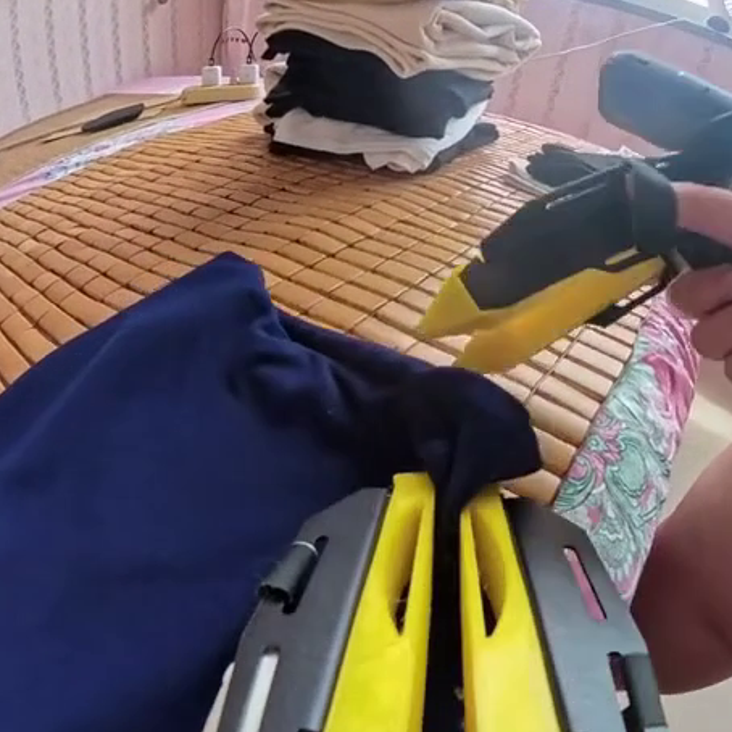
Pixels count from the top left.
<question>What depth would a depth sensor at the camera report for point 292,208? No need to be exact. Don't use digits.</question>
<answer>fifty-six centimetres</answer>
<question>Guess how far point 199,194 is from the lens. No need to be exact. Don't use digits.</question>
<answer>sixty-one centimetres</answer>
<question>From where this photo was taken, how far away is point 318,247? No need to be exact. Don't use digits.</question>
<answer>forty-seven centimetres</answer>
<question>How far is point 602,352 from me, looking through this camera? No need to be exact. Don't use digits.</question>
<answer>thirty-six centimetres</answer>
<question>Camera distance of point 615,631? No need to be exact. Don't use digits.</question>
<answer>six centimetres</answer>
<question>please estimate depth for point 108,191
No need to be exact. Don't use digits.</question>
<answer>sixty-seven centimetres</answer>
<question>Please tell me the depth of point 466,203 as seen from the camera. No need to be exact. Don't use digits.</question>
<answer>fifty-eight centimetres</answer>
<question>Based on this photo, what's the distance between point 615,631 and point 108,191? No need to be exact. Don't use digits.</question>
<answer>eighty-four centimetres</answer>
